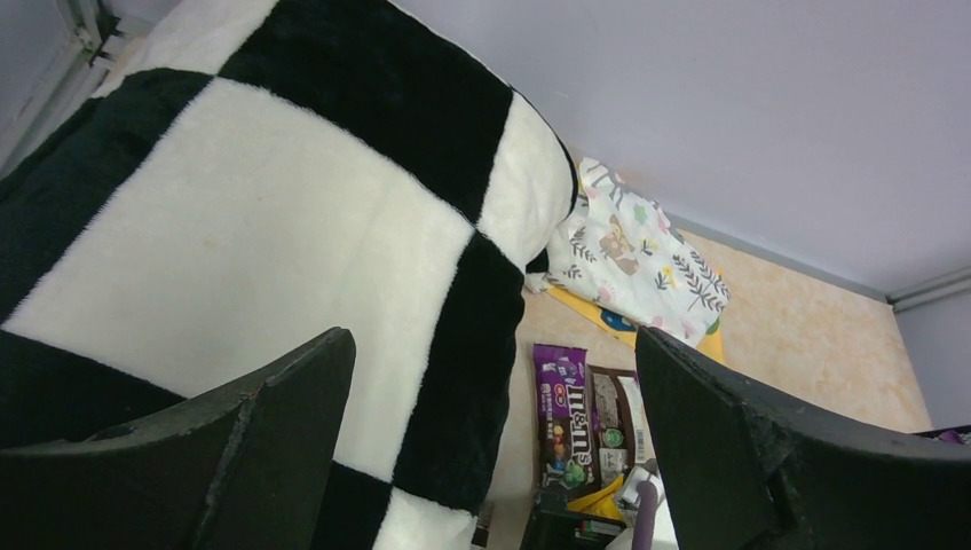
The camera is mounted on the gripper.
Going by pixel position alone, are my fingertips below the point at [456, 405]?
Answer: No.
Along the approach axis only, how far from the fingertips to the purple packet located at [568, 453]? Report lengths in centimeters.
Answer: The purple packet located at [568, 453]: 8.4cm.
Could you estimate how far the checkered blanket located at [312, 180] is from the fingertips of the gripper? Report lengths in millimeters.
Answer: Close to 146mm.
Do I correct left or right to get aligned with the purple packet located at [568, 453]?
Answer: Right, that's it.
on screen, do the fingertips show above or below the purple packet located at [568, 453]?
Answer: In the frame, the fingertips are above the purple packet located at [568, 453].
